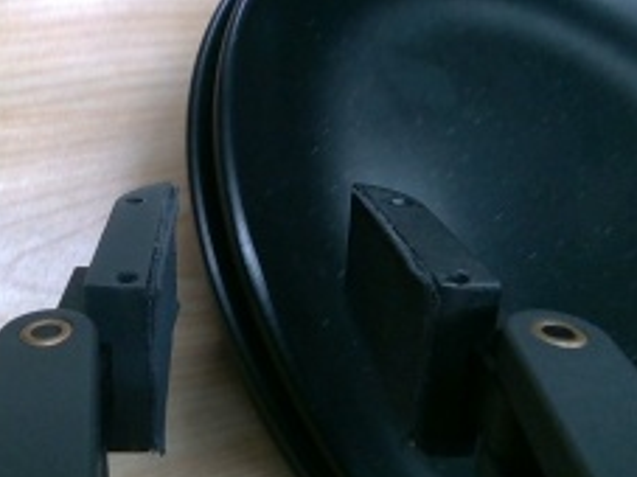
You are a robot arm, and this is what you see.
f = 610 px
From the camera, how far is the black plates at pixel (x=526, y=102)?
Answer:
20.8 cm
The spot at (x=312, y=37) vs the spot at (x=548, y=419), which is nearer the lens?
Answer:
the spot at (x=548, y=419)
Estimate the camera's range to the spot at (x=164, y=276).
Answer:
8.2 cm
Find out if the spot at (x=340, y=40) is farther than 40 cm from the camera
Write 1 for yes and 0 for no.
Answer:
0
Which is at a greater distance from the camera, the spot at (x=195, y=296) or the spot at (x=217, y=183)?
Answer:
the spot at (x=195, y=296)
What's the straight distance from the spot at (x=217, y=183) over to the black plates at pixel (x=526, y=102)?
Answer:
13.8 cm
